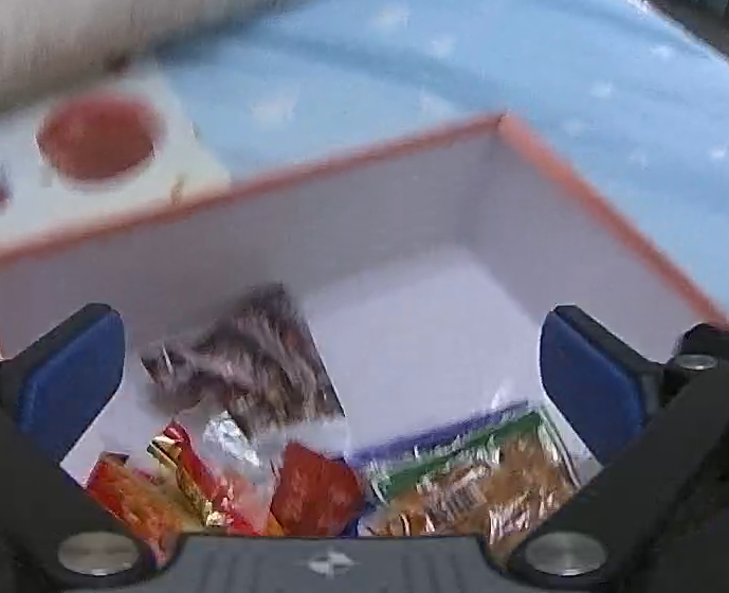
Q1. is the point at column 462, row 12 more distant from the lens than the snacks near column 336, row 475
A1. yes

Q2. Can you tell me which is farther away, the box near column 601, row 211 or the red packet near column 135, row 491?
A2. box

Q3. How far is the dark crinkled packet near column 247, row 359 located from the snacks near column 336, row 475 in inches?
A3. 3.6

